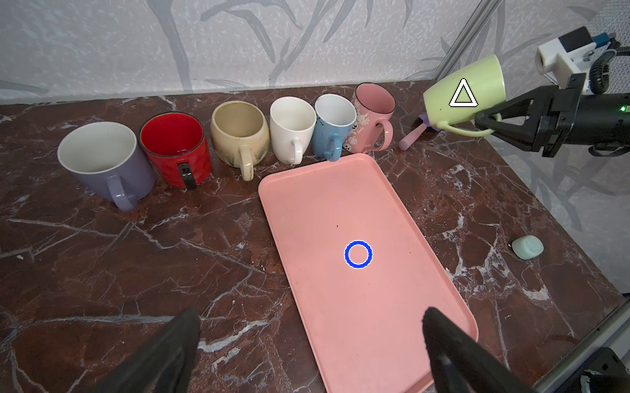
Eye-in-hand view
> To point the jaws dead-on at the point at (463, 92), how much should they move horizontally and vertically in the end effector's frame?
9.4 inches to the right and 2.7 inches up, then it's aligned.
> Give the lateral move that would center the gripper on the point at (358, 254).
Roughly 3.2 inches to the right.
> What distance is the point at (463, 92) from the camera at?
Somewhere near 13.5 inches.
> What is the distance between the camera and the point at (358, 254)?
15.5 inches or so.
